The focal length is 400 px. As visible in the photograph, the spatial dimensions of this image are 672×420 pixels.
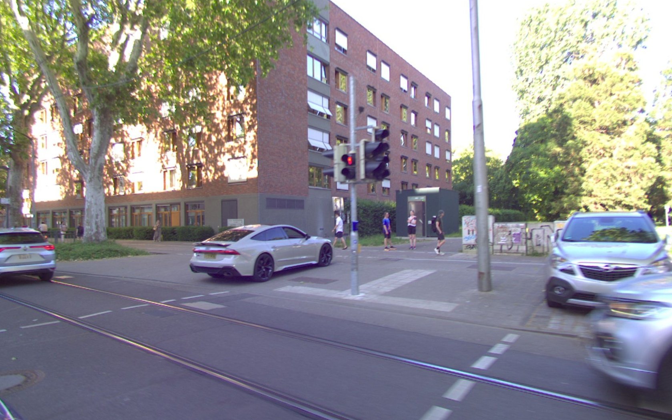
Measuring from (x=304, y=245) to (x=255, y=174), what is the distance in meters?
17.2

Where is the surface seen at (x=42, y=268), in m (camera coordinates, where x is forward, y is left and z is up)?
(9.58, 7.21, -1.39)

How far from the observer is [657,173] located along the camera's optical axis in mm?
30758

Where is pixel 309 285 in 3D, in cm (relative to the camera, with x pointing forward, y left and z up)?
(994, 68, -183)

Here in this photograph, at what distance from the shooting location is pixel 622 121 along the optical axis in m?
34.6

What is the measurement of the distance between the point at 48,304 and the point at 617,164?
120 feet

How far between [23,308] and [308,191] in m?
25.8

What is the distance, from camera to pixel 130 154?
37091 mm

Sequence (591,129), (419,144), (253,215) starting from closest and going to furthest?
1. (253,215)
2. (591,129)
3. (419,144)

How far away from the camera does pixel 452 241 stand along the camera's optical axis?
69.1 feet

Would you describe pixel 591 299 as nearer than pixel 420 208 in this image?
Yes

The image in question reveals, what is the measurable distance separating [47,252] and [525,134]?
41828mm

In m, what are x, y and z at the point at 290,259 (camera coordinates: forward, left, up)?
(11.14, 1.28, -1.36)

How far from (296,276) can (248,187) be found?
59.1ft

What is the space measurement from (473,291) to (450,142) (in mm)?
59088

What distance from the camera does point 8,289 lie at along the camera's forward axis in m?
9.66

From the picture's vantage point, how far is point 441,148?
2382 inches

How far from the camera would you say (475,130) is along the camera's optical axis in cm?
847

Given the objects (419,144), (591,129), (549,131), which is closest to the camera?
(591,129)

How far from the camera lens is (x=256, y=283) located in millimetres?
10062

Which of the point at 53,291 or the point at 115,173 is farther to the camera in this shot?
the point at 115,173

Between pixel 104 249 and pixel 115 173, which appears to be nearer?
pixel 104 249

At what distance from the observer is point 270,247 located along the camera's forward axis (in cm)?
1051
